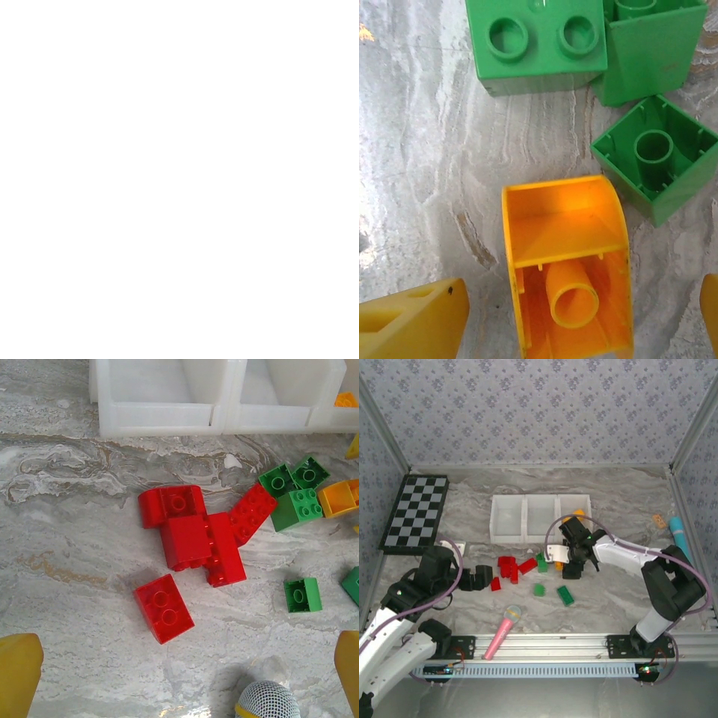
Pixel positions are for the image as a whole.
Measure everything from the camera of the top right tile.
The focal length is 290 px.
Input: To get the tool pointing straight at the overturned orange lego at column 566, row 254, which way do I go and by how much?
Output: 0.005m to the left / 0.023m up
